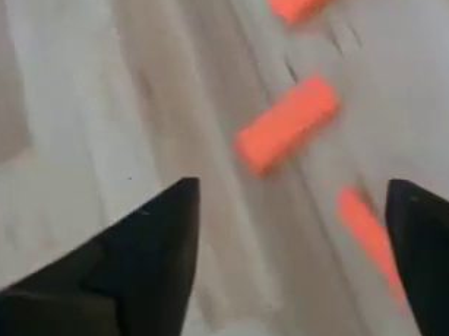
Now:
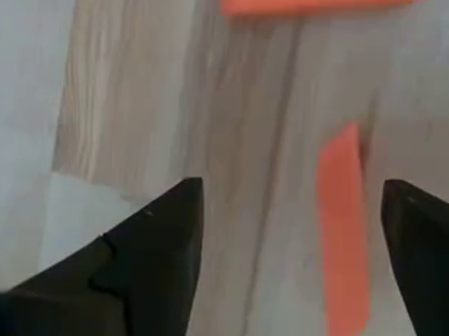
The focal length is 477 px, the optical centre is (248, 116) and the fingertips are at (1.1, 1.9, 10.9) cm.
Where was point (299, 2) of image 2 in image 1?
[284, 145]
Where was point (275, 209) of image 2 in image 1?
[345, 266]
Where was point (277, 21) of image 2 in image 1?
[281, 164]
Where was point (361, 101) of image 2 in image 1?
[350, 173]
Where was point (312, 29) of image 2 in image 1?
[302, 158]
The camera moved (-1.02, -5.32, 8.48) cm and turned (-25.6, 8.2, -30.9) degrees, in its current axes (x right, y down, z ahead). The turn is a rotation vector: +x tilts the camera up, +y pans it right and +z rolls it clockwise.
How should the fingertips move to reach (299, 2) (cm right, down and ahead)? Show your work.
Same point in image 1: (284, 145)
Lens distortion: small
With the camera's turn undone = (284, 145) rotated by (25.6, -8.2, 30.9) degrees = (256, -70)
Parallax in y = -70 - 2 = -72 px
Pixels from centre = -70 - 116 = -186 px
Depth = (focal length * move down - pixels from centre * move ahead) / parallax = (477 * (-5.32) - (-186) * 8.48) / (-72) = (-2537.64 - (-1577.28)) / (-72) = -960.36 / (-72) = 13.3 cm
Right of the camera = (x - centre x) * depth / focal length = (299 - 248) * 13.3 / 477 = 1.4 cm
Down from the camera = (y - centre y) * depth / focal length = (2 - 116) * 13.3 / 477 = -3.2 cm
Offset = (right, down, depth) - fingertips = (1.4, -3.2, 13.3) - (1.1, 1.9, 10.9) = (0.3, -5.1, 2.4) cm
Between the fingers? no
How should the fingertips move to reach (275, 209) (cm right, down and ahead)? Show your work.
Same point in image 1: (345, 266)
Lens distortion: small
With the camera's turn undone = (345, 266) rotated by (25.6, -8.2, 30.9) degrees = (244, 66)
Parallax in y = 66 - 209 = -143 px
Pixels from centre = 66 - 116 = -50 px
Depth = (focal length * move down - pixels from centre * move ahead) / parallax = (477 * (-5.32) - (-50) * 8.48) / (-143) = (-2537.64 - (-424)) / (-143) = -2113.64 / (-143) = 14.8 cm
Right of the camera = (x - centre x) * depth / focal length = (275 - 248) * 14.8 / 477 = 0.8 cm
Down from the camera = (y - centre y) * depth / focal length = (209 - 116) * 14.8 / 477 = 2.9 cm
Offset = (right, down, depth) - fingertips = (0.8, 2.9, 14.8) - (1.1, 1.9, 10.9) = (-0.3, 1.0, 3.9) cm
Between the fingers? no
